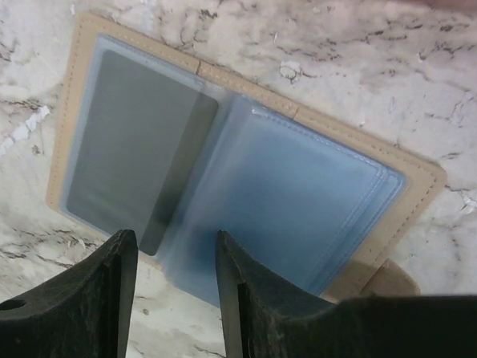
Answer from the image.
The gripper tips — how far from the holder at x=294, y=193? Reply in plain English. Looks like 5.3 centimeters.
